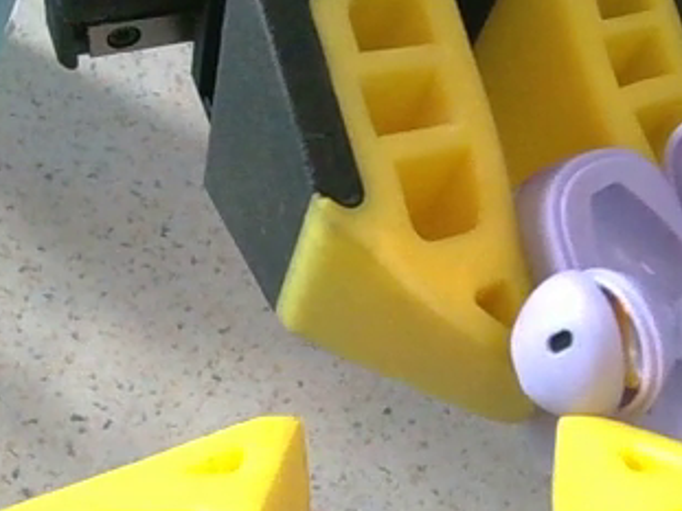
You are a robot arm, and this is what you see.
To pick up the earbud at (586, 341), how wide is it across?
1.6 cm
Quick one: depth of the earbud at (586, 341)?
8.7 cm
